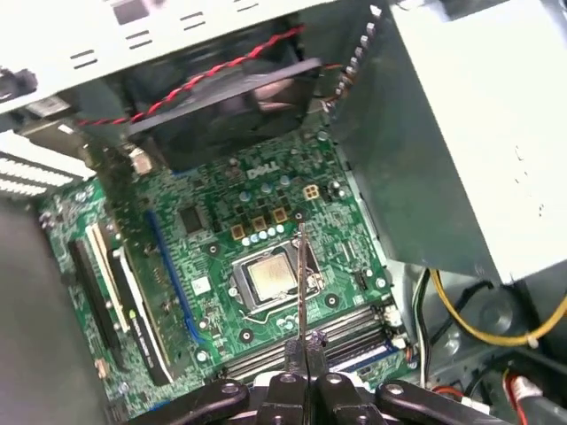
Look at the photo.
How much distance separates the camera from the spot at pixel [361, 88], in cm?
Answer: The camera sees the spot at pixel [361, 88] at a depth of 22.1 cm.
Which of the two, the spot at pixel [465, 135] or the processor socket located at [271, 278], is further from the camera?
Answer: Comparing how far the spot at pixel [465, 135] and the processor socket located at [271, 278] are from the camera, the farther is the processor socket located at [271, 278].
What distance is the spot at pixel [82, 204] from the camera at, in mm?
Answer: Seen from the camera, the spot at pixel [82, 204] lies at a depth of 284 mm.
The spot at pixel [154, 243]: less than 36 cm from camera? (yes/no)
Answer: yes
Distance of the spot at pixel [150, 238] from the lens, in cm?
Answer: From where the picture was taken, the spot at pixel [150, 238] is about 26.0 cm away.
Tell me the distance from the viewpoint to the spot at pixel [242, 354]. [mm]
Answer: The camera is separated from the spot at pixel [242, 354] by 283 mm.
